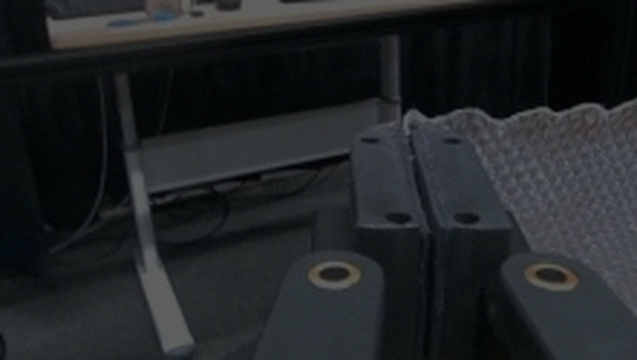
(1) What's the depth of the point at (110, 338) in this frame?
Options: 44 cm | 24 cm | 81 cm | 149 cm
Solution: 149 cm
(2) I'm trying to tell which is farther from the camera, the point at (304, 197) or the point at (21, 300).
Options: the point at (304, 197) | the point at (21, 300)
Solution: the point at (304, 197)
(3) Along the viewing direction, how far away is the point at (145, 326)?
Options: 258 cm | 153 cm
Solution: 153 cm
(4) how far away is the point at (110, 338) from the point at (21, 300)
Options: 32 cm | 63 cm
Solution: 32 cm
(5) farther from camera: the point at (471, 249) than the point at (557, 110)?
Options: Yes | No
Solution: No
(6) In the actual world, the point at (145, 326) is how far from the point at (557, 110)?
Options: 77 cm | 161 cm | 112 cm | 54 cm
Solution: 112 cm
